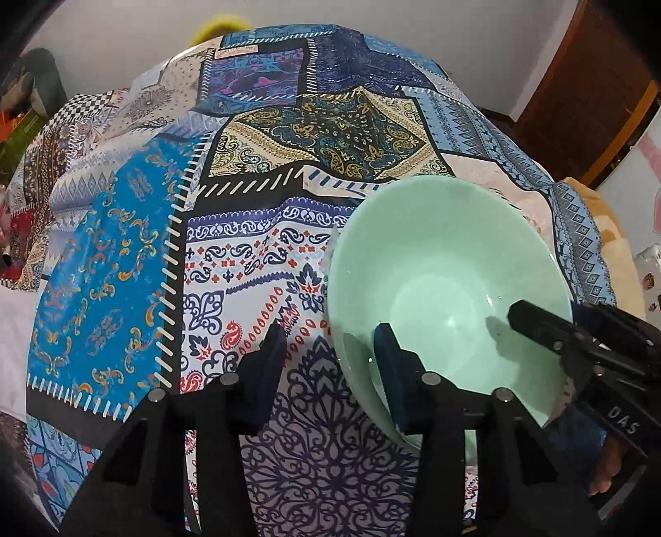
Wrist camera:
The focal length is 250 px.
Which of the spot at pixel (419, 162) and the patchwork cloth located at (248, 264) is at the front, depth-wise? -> the patchwork cloth located at (248, 264)
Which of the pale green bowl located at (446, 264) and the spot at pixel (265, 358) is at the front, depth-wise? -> the spot at pixel (265, 358)
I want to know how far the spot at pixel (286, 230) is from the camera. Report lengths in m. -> roughly 0.148m
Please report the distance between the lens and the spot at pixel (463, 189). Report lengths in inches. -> roughly 5.0in
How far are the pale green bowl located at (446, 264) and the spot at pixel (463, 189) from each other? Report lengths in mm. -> roughly 47mm
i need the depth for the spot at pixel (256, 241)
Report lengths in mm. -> roughly 152mm
